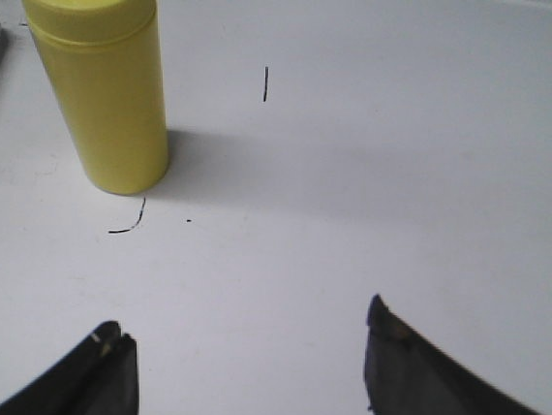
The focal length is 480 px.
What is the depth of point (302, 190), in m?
0.361
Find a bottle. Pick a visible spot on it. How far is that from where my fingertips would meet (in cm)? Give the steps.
Where the fingertips would meet: pixel (251, 352), depth: about 11.7 cm
Bottle: pixel (99, 48), depth: about 22.4 cm
Ahead = object depth - fingertip depth = 22.4 - 11.7 = 10.7 cm
Right of the fingertips: about -6.8 cm
Down from the fingertips: about -11.2 cm
Total distance = sqrt(ahead^2 + right^2 + down^2) = sqrt(10.7^2 + (-6.8)^2 + (-11.2)^2) = 16.9 cm
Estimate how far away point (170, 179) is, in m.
0.356
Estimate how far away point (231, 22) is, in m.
0.432
